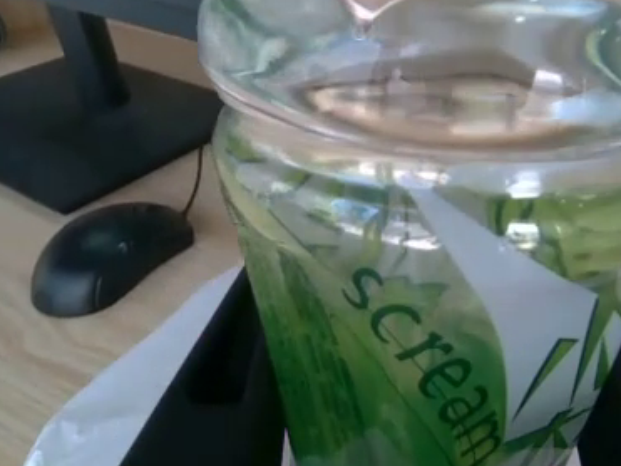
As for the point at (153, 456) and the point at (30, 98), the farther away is the point at (30, 98).
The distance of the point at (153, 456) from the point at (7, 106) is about 48.2 cm.
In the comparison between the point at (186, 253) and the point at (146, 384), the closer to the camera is the point at (146, 384).
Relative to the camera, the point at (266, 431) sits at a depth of 8.1 cm.
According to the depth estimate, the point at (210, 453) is 7.1 cm from the camera.
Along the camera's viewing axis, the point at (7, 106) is 47.9 cm out.
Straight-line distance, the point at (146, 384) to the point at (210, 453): 8.0 cm.
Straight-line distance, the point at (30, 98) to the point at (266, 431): 48.3 cm.
